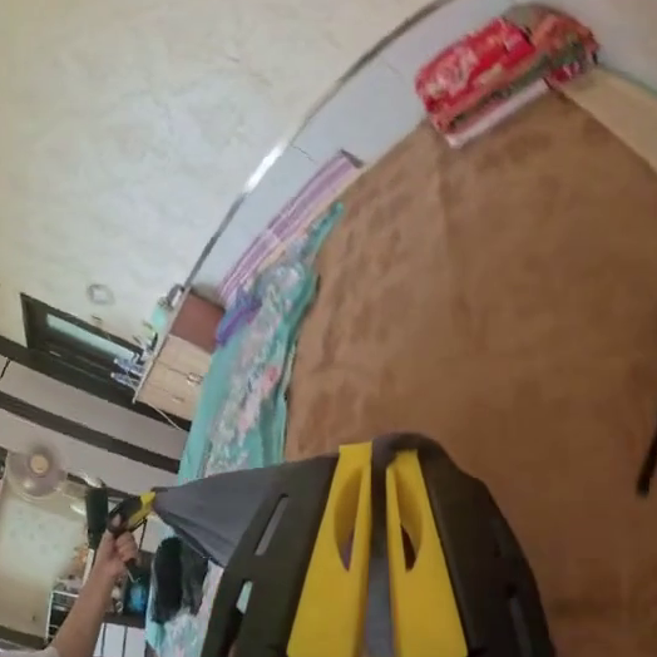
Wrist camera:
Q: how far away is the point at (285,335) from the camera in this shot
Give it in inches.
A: approximately 48.7 inches
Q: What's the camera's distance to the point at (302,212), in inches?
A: approximately 75.9 inches
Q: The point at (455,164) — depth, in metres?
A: approximately 0.980 metres
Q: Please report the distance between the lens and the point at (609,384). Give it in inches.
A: approximately 13.0 inches
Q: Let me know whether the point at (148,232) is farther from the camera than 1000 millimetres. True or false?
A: true
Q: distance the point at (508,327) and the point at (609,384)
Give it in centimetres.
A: approximately 19.7 centimetres
